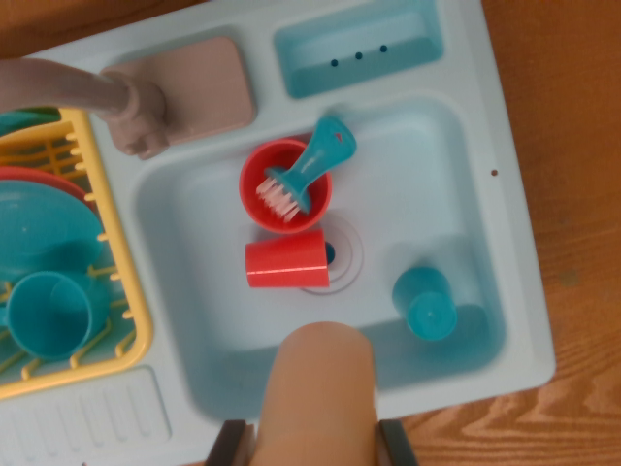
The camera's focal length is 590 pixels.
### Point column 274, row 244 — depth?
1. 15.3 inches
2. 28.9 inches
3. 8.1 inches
1. 15.3 inches

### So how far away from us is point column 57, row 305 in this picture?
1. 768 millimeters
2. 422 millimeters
2. 422 millimeters

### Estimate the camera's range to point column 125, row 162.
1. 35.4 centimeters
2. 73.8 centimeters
1. 35.4 centimeters

